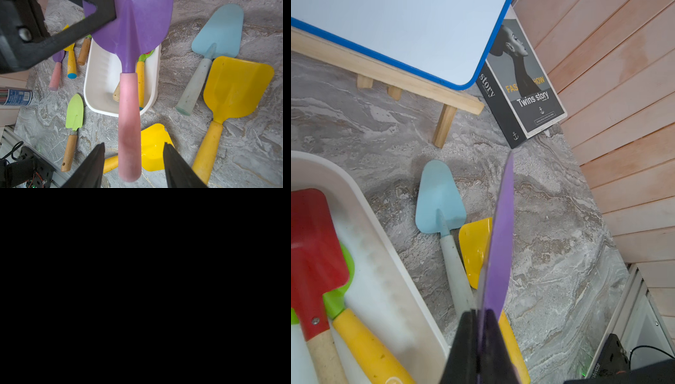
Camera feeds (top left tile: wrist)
the purple shovel at pixel <128, 38> separation from fingertips:
0.090 metres.
the light blue shovel at pixel <219, 31> up/down offset (gripper frame):
0.078 metres up.
the light blue shovel at pixel <219, 31> side-to-side offset from the jaws:
0.154 metres to the right.
claw alignment to the yellow shovel at pixel <237, 87>:
0.165 metres to the right, 0.004 metres up.
the storage box at pixel <102, 73> horizontal offset from tool tip:
0.088 metres to the left.
the yellow shovel at pixel <237, 87> axial distance ahead of gripper:
0.102 metres.
remaining fingertip advance to the storage box at pixel <102, 73>:
0.215 metres.
